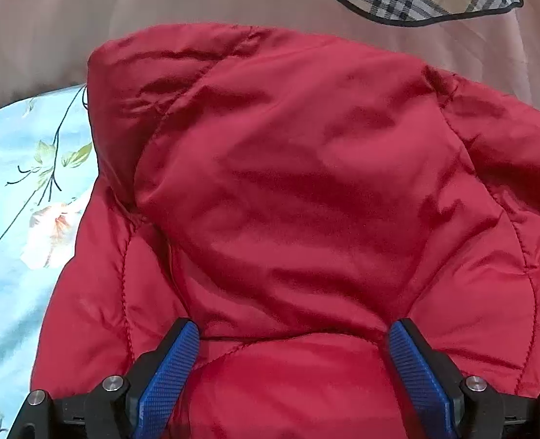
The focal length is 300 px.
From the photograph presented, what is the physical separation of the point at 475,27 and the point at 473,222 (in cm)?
16.5

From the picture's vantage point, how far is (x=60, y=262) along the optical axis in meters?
0.153

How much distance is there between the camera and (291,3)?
0.160 metres

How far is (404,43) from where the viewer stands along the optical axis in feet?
0.571

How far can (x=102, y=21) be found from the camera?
0.531 feet

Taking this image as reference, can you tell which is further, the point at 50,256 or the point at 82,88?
the point at 82,88

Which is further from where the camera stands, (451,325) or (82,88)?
(82,88)

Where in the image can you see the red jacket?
(313, 203)

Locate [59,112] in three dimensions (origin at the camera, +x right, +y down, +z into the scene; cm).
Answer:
(-18.0, -9.4, 19.9)

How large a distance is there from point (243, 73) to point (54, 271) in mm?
158

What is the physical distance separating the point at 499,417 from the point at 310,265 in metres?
0.079

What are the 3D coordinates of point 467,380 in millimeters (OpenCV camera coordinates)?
(54, 44, 61)

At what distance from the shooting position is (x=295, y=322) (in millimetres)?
107

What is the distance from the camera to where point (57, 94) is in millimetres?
205

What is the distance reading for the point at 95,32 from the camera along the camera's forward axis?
0.168m

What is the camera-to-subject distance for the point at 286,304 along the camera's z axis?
10.4 cm

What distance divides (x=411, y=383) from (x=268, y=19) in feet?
0.703

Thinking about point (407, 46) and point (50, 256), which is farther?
point (407, 46)
